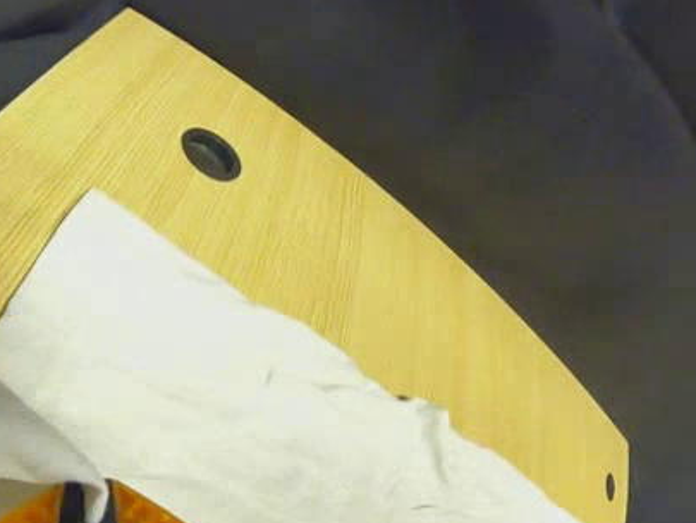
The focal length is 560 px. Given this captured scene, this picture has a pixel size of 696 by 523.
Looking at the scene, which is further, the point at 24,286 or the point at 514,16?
the point at 514,16

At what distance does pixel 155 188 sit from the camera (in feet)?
1.220

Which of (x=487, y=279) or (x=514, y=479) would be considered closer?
(x=514, y=479)

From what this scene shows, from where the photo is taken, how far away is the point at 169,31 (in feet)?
1.629

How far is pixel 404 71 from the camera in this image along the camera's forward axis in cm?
50.1

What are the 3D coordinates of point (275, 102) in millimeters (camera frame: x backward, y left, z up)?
(-560, 67, 188)

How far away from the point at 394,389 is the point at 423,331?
0.316 feet

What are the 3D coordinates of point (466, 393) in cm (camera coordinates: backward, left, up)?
(-54.6, -13.1, -14.5)

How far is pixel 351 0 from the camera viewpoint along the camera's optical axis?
17.82 inches

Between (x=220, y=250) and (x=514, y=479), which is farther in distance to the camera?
(x=514, y=479)

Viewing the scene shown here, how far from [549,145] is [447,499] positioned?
373 mm

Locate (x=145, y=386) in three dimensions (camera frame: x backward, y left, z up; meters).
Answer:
(-0.281, 0.108, -0.079)

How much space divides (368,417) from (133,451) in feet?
0.639

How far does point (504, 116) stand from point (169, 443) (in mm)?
439

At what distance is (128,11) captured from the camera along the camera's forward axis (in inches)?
18.54

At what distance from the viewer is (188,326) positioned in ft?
1.057

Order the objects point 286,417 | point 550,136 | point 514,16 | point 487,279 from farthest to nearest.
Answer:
point 487,279 > point 550,136 > point 514,16 > point 286,417

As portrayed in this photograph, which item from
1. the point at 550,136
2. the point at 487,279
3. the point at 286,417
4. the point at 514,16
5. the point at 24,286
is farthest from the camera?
the point at 487,279

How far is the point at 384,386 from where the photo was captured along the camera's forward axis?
1.469 ft

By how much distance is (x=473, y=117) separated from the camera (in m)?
0.524

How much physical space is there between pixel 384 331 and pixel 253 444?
0.197m

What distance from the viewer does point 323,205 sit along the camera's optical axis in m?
0.518

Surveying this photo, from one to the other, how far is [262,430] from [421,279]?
0.990 ft
